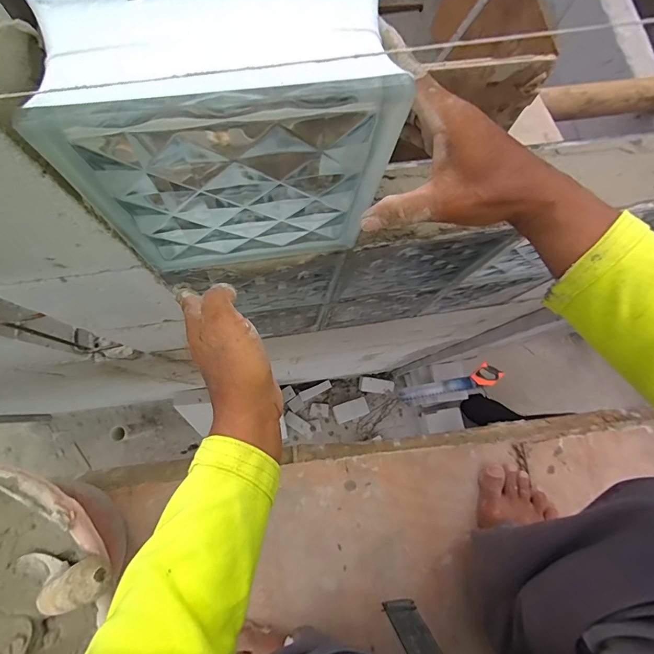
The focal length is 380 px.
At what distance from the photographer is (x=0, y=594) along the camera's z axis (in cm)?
42.0

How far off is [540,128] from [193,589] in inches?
36.54

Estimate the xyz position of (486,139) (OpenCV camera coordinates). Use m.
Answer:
(0.101, -0.120, 0.246)

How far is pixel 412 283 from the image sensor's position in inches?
21.66

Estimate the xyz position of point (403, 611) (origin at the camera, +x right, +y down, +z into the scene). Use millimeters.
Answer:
(65, 252, 343)

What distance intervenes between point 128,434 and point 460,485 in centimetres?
192.8

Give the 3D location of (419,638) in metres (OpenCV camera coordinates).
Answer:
(0.074, 0.257, 0.322)

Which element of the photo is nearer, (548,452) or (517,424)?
(548,452)

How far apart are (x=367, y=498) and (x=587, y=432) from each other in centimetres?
31.2

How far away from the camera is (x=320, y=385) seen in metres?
2.455

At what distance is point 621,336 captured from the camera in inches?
10.90

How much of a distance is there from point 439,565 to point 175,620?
42.7 cm

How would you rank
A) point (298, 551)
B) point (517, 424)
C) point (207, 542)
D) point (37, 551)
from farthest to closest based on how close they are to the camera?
1. point (517, 424)
2. point (298, 551)
3. point (37, 551)
4. point (207, 542)

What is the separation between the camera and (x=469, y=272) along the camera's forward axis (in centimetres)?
52.7

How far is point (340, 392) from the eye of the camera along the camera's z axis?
2500mm

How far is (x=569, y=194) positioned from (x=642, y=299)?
0.083 m

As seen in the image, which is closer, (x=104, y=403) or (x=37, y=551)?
(x=37, y=551)

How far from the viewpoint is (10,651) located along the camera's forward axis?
39.2 cm

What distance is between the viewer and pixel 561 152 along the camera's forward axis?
40.5 centimetres

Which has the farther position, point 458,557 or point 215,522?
point 458,557

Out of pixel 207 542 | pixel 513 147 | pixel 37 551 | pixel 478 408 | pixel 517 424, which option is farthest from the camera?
pixel 478 408

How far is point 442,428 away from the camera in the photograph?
225.8 centimetres
